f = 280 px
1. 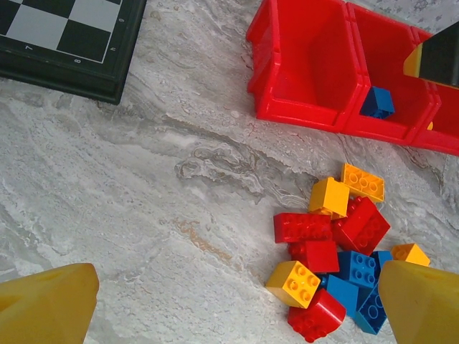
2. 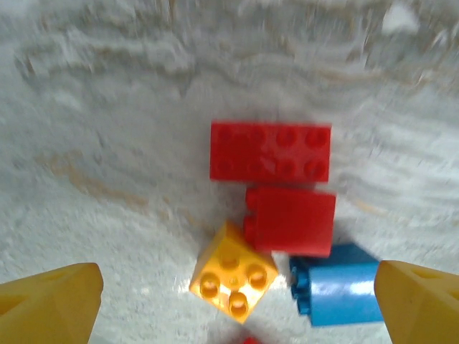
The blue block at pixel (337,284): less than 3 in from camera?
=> No
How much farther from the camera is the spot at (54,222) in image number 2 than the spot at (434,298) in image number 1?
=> 4.0 in
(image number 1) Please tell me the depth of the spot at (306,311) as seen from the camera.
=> About 10.5 in
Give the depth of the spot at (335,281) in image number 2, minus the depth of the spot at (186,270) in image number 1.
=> -5.3 in
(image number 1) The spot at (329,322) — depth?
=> About 10.4 in
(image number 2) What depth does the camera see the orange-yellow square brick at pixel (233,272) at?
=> About 5.0 in
